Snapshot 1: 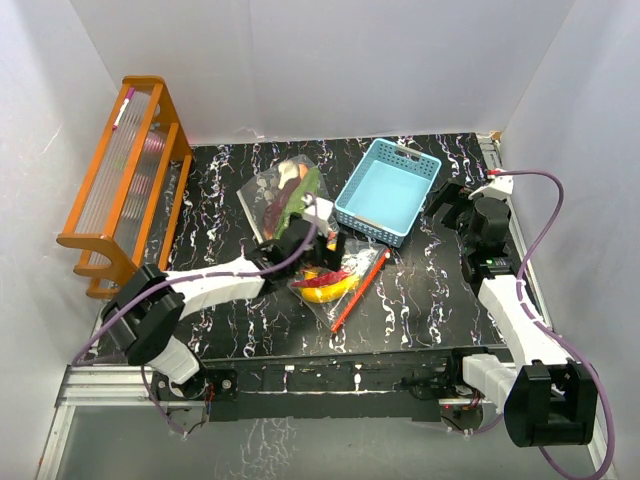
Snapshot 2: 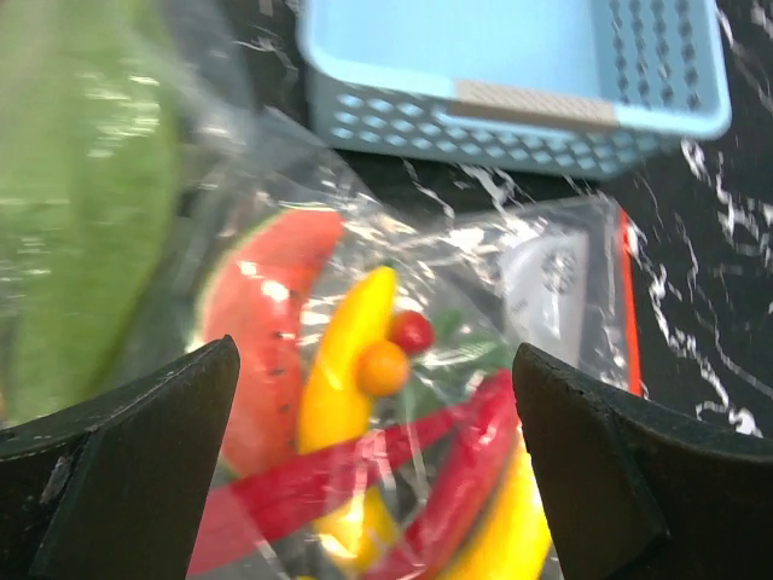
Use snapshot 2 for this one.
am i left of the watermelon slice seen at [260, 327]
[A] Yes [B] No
B

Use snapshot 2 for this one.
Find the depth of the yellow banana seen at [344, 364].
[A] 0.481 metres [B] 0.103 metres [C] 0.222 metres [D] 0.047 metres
C

